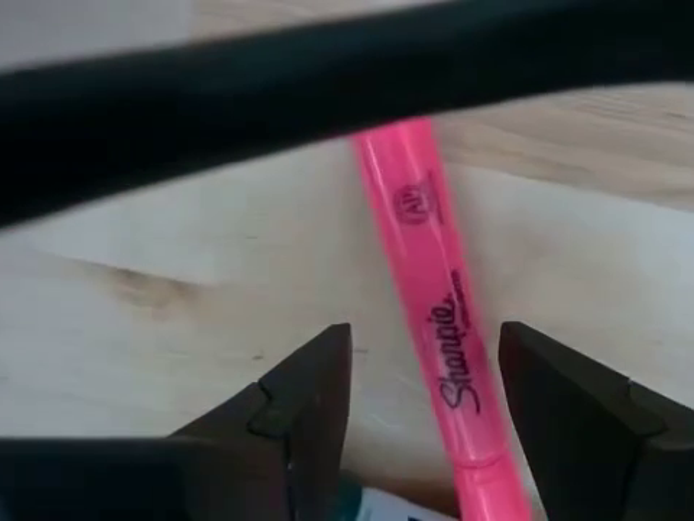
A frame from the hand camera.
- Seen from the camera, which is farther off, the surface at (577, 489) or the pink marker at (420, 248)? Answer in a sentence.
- In this photo, of the surface at (577, 489) and the pink marker at (420, 248), the more distant one is the pink marker at (420, 248).
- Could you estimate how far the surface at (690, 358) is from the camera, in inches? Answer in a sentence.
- The distance from the camera to the surface at (690, 358) is 4.5 inches.
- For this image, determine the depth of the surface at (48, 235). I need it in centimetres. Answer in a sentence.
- The depth of the surface at (48, 235) is 12.7 centimetres.
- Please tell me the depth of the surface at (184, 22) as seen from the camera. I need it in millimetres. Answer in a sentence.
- The range from the camera to the surface at (184, 22) is 109 millimetres.
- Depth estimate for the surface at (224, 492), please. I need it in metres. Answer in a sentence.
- The estimated depth of the surface at (224, 492) from the camera is 0.043 metres.
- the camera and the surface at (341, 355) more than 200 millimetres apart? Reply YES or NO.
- NO
